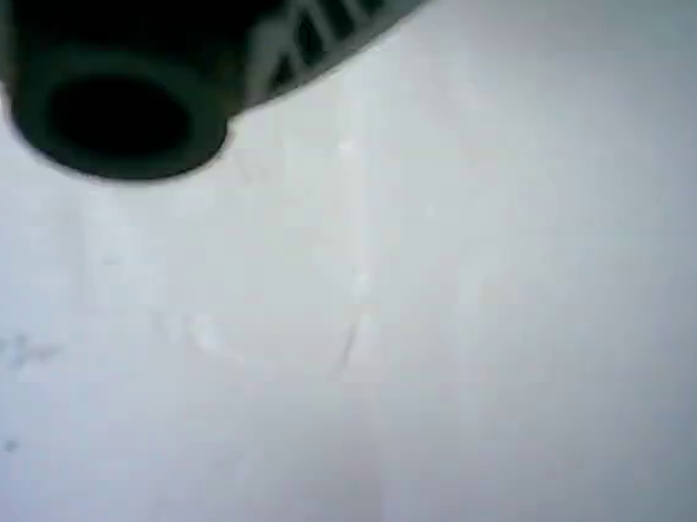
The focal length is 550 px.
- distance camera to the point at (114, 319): 9 in
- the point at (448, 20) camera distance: 8 in
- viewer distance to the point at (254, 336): 9 in
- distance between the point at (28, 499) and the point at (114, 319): 4 in
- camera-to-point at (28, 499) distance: 9 in
